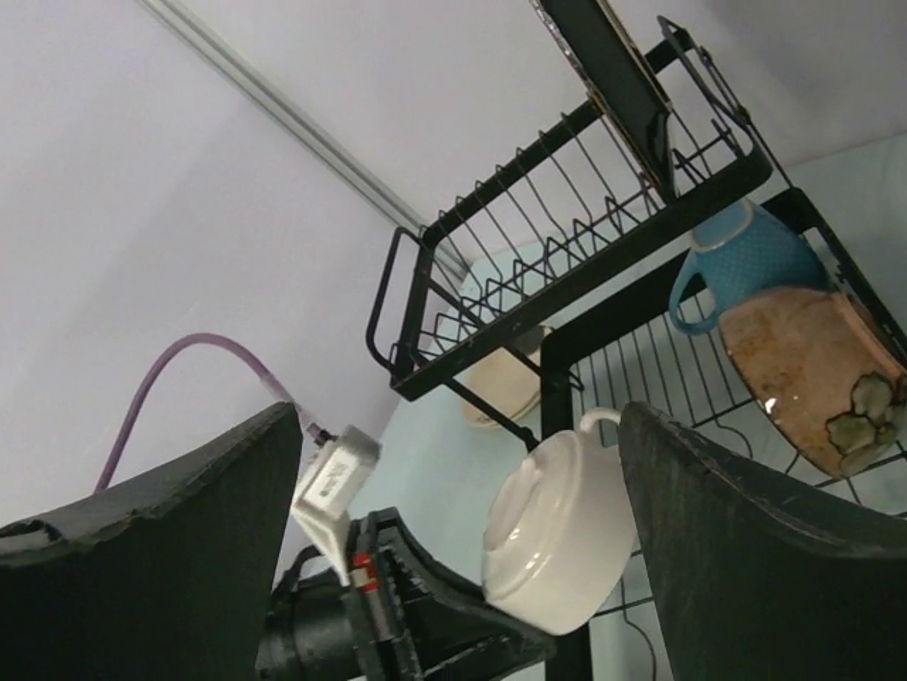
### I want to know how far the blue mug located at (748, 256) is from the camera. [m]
Roughly 0.443m.

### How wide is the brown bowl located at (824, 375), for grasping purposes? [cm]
The brown bowl located at (824, 375): about 7.9cm.

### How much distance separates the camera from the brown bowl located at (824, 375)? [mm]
The camera is 342mm from the brown bowl located at (824, 375).

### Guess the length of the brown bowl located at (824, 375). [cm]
It measures roughly 11.4cm.

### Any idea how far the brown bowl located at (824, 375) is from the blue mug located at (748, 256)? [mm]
They're about 129mm apart.

